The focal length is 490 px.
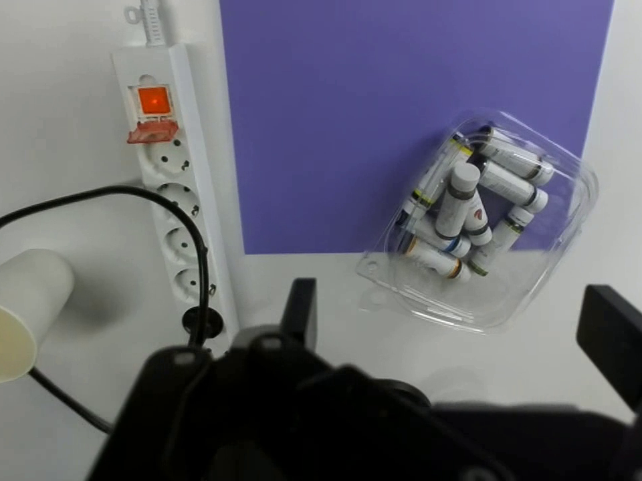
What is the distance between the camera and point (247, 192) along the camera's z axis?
1.559 ft

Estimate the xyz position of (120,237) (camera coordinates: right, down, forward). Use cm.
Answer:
(-19.6, -0.3, 50.0)

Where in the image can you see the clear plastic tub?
(497, 297)

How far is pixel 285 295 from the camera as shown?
0.527m

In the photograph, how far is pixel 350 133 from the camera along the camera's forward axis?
44.9cm

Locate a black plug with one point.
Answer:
(215, 323)

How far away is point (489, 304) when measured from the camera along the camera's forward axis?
53.1 centimetres

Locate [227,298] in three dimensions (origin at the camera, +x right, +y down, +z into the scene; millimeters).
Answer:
(-93, 58, 498)

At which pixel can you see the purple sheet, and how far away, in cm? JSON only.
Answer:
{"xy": [330, 133], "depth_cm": 44.9}

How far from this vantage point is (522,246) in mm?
497

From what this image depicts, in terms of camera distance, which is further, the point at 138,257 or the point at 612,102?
the point at 138,257

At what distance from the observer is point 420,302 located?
1.739 feet

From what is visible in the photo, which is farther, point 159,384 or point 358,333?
point 358,333

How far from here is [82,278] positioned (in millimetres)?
520

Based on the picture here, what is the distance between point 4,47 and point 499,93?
0.418 meters

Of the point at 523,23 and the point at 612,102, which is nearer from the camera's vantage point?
the point at 523,23

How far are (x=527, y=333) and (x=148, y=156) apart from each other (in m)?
0.439

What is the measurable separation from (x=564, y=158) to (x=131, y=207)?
41.7 centimetres

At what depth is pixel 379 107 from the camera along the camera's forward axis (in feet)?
1.437

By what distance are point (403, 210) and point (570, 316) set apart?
256 mm
